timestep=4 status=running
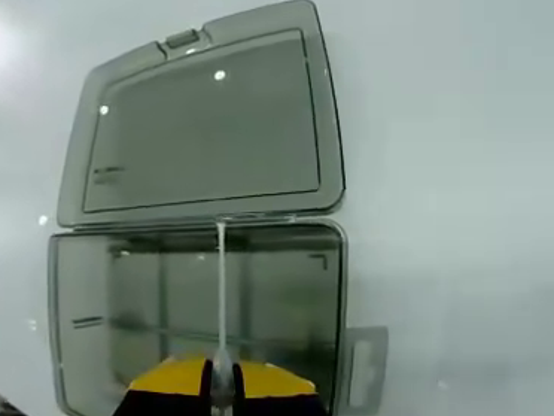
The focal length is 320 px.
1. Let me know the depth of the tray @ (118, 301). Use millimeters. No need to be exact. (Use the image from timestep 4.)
180
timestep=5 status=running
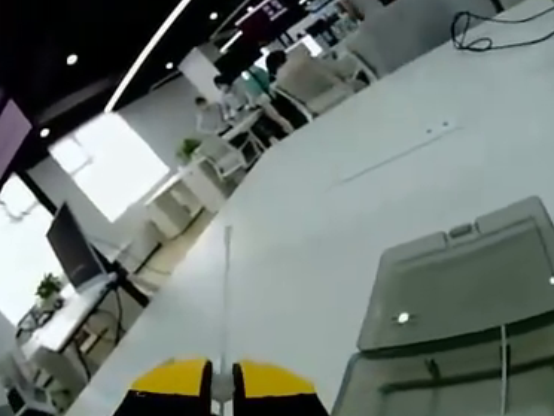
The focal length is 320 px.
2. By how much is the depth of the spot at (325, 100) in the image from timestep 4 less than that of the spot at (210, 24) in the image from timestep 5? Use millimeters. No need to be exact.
4911
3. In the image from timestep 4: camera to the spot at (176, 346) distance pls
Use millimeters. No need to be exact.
165
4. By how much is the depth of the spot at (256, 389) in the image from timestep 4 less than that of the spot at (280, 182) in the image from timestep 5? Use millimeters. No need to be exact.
721
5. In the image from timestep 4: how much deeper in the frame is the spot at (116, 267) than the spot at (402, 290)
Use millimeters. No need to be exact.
43
